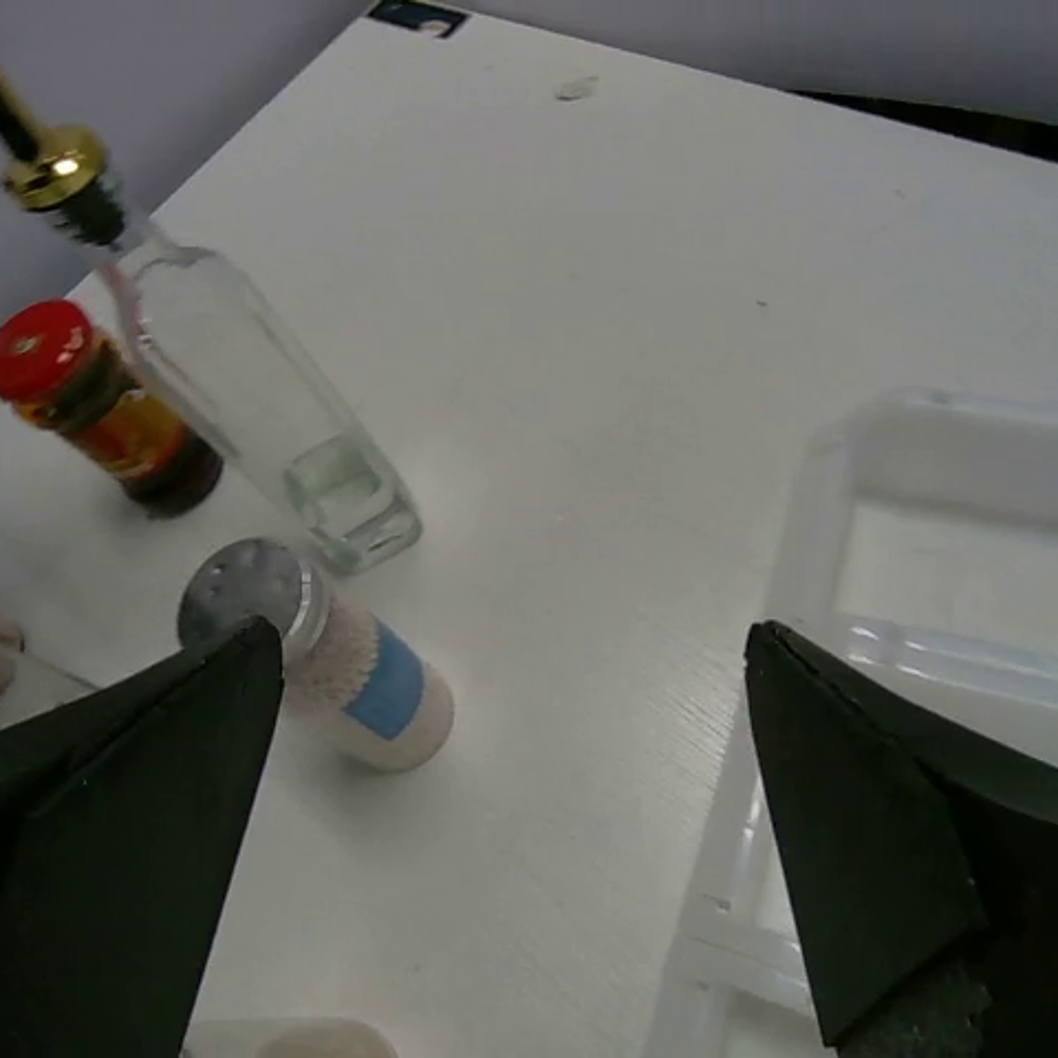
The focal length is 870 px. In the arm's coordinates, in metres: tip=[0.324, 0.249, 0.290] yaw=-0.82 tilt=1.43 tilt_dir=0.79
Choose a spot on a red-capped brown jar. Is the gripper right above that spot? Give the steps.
Red-capped brown jar: pixel (51, 364)
Going straight down, the gripper lands at: (689, 888)
Offset right in the picture ≈ -0.296 m
Offset up in the picture ≈ 0.242 m
Picture right, in the arm's axes = (cos(yaw), sin(yaw)) = (cos(-0.82), sin(-0.82)) = (0.682, -0.731)
Picture up, in the arm's axes = (-sin(yaw), cos(yaw)) = (0.731, 0.682)
Move = offset right × picture right + offset up × picture up = -0.296 × (0.682, -0.731) + 0.242 × (0.731, 0.682) = (-0.025, 0.381) m
Target = tip + move = (0.324, 0.249) + (-0.025, 0.381) = (0.299, 0.630) m
Length of the move = √((-0.025)² + 0.381²) = 0.382 m
Lined up (within 0.02 m)? 0.382 ≥ 0.02, so no
